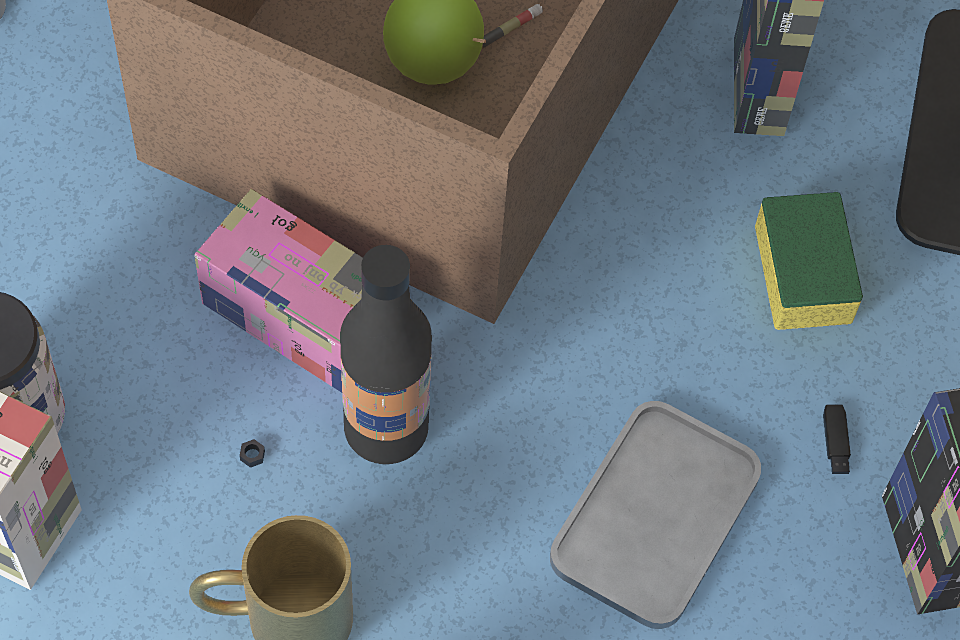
- 3D distance between the plug at (837, 438) and the mug at (288, 582) (meters): 0.40
- the mug at (288, 582) z-depth (meters): 1.48
- the box at (281, 283) camera depth (meters): 1.51
- estimated depth of the plug at (837, 438) (meters): 1.54
- Distance (the sponge at (808, 260), the box at (281, 283)) (meters): 0.38
